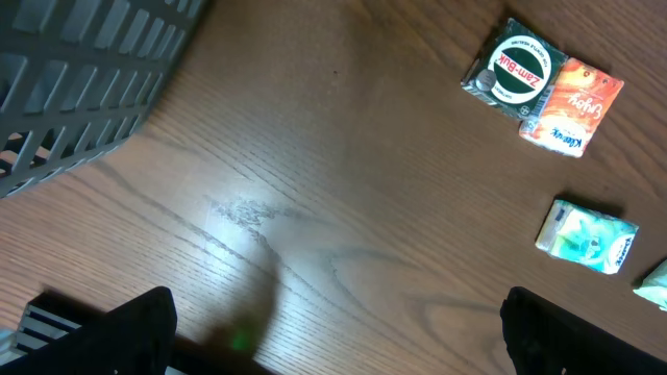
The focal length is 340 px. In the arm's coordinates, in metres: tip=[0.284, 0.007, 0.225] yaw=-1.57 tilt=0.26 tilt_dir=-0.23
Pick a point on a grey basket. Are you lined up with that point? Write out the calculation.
Grey basket: pixel (84, 72)
Going straight down, the gripper lands at: (320, 173)
Gap right in the image ≈ -0.123 m
Gap up in the image ≈ 0.075 m
Image right, in the arm's axes = (cos(yaw), sin(yaw)) = (cos(-1.57), sin(-1.57)) = (0.001, -1.000)
Image up, in the arm's axes = (-sin(yaw), cos(yaw)) = (1.000, 0.001)
Move = gap right × image right + gap up × image up = -0.123 × (0.001, -1.000) + 0.075 × (1.000, 0.001) = (0.075, 0.123) m
Goal = tip + move = (0.284, 0.007) + (0.075, 0.123) = (0.359, 0.130) m
Distance to move = √(0.075² + 0.123²) = 0.144 m
Lined up (within 0.02 m)? 0.144 ≥ 0.02, so no
